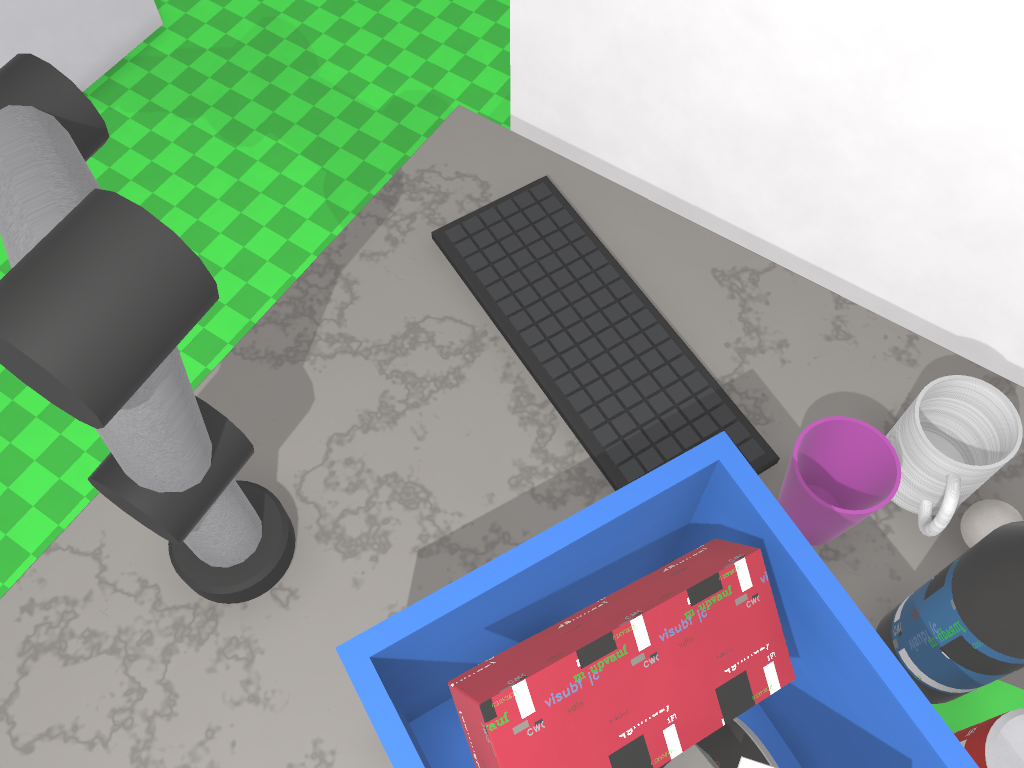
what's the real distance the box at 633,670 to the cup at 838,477 0.341 m
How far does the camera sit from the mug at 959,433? 0.801 m
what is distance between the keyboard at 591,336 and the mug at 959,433 0.317 m
